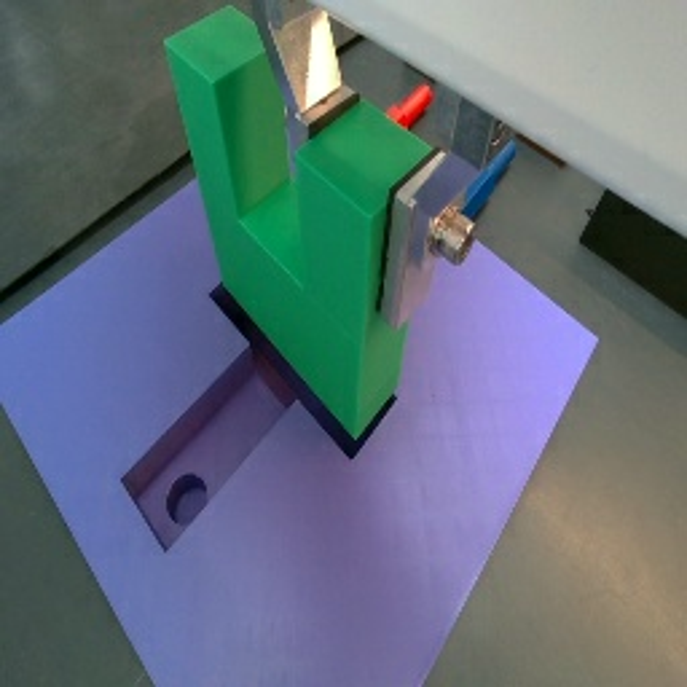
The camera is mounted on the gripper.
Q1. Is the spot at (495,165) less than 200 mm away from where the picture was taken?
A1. No

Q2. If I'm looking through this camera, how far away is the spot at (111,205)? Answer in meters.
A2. 0.317 m from the camera.

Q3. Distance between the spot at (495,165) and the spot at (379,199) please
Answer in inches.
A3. About 10.6 in.

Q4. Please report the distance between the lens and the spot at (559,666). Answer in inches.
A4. Maybe 8.0 in.

